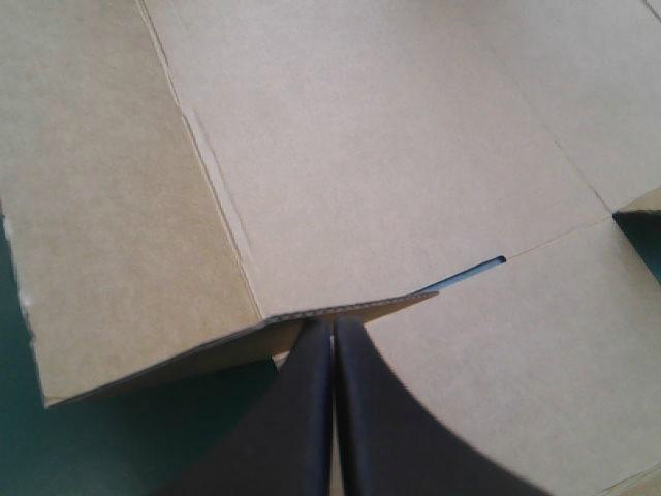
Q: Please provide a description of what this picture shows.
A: The picture shows a partly unfolded piece of brown cardboard with creases and flaps on a dark green surface, with the dark fingers of a gripper at the bottom edge.
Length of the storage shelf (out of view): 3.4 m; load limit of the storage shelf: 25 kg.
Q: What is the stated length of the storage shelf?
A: 3.4 m
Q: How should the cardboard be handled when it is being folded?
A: Fold it gently along its existing creases to avoid bending or tearing the panels.
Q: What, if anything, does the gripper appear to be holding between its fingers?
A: Nothing visible
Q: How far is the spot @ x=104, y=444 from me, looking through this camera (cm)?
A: 20.7 cm
